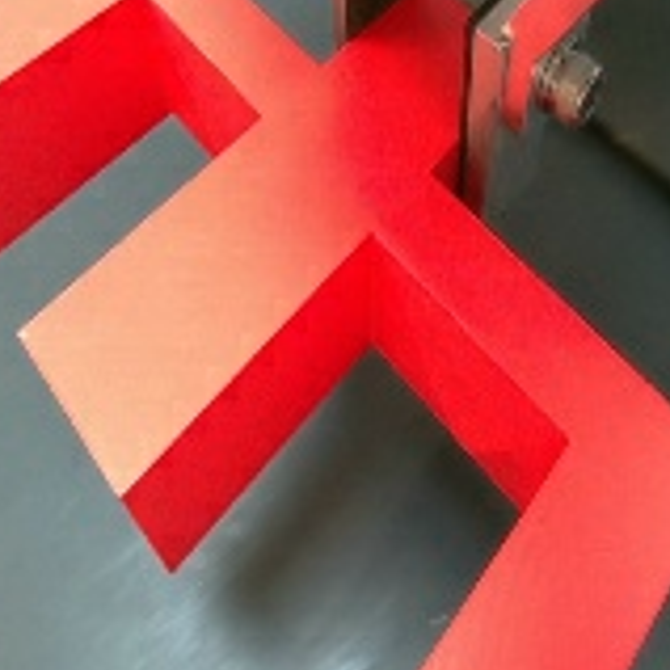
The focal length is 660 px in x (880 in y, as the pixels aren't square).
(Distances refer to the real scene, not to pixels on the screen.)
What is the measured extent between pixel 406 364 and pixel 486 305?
0.087 ft

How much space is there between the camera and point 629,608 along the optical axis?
0.315 feet

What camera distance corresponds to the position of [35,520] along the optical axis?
0.621 feet

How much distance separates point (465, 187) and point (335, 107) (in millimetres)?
31

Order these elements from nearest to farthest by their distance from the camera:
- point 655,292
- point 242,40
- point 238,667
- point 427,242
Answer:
point 427,242 → point 242,40 → point 238,667 → point 655,292

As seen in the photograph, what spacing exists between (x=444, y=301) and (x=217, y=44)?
2.74 inches

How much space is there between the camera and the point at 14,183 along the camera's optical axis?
0.525 ft

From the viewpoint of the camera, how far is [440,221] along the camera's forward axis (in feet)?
0.410

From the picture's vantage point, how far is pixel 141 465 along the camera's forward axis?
111 mm

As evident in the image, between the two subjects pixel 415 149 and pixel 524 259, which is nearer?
pixel 415 149

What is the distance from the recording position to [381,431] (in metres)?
0.191

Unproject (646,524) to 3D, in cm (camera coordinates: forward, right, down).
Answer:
(10.0, 4.9, 2.2)

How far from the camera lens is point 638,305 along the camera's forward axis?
0.200 m

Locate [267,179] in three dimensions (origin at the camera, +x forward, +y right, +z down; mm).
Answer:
(131, -13, -23)

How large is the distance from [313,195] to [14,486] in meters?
0.118

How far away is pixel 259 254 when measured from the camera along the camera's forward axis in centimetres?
12.4

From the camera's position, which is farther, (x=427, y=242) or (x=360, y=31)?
(x=360, y=31)

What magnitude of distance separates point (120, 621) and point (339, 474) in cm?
6.2

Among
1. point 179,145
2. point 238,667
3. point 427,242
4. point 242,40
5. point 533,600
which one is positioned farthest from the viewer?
point 179,145

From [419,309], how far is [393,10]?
0.190 ft

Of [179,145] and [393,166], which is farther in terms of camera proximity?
[179,145]

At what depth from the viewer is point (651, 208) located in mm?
213

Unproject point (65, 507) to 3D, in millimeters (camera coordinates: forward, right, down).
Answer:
(190, -73, 35)
